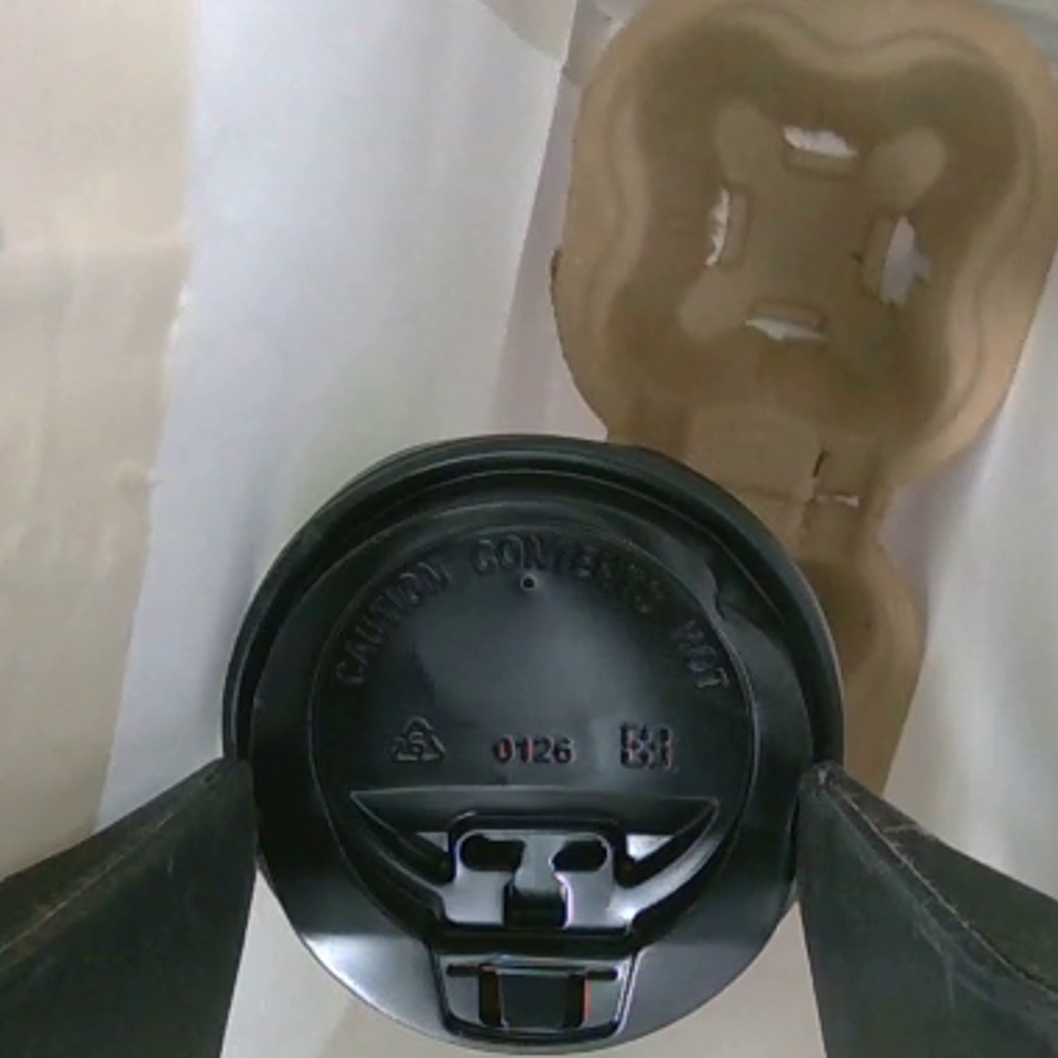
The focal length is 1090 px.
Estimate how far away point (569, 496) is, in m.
0.143
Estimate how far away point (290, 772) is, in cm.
14.6
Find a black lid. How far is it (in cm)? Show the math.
Pixel: (533, 689)
Edge pixels: (226, 743), (839, 743)
Size in the image = 839 - 226 = 613 px
Physical size ≈ 8.2 cm
Depth = focal length × physical size / size in the image = 1090 × 8.2 / 613 = 14.6 cm
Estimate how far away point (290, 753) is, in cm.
14.7
